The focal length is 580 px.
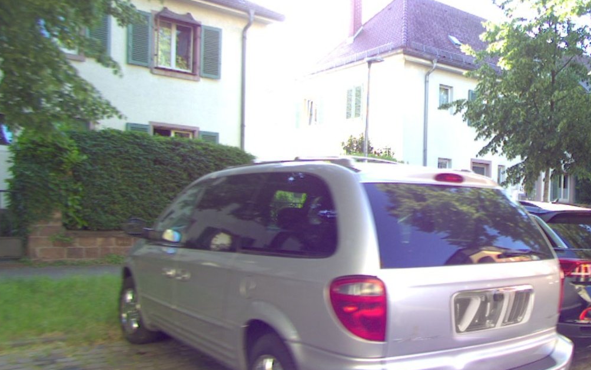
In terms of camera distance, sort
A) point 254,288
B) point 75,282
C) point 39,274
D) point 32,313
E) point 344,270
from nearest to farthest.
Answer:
point 344,270 → point 254,288 → point 32,313 → point 75,282 → point 39,274

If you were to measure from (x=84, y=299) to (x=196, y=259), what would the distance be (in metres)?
3.22

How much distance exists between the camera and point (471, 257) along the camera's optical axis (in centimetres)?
302

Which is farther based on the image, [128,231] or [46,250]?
[46,250]

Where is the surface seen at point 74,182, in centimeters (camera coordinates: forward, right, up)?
(1118, -384, 2)

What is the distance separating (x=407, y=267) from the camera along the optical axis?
116 inches

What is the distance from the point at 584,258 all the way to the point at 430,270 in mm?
2471

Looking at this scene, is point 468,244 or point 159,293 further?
point 159,293

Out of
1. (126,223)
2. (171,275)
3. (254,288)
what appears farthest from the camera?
(126,223)

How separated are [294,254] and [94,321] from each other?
12.6 feet

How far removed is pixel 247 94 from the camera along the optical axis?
17.5 metres

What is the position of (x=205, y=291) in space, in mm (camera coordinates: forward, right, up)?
(4369, -635, -753)

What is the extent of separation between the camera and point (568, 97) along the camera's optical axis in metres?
10.9

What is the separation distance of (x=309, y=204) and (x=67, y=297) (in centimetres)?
482

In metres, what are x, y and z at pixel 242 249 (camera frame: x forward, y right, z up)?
(4.02, -0.34, -0.42)

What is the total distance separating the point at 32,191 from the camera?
1087cm

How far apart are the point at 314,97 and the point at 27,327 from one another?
2060 centimetres

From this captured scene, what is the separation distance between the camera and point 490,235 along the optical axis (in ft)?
10.7

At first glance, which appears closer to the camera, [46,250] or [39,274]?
[39,274]

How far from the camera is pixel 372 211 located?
3100 millimetres

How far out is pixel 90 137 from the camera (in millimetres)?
11747

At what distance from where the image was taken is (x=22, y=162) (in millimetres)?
10921

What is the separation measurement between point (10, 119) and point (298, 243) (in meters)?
5.94
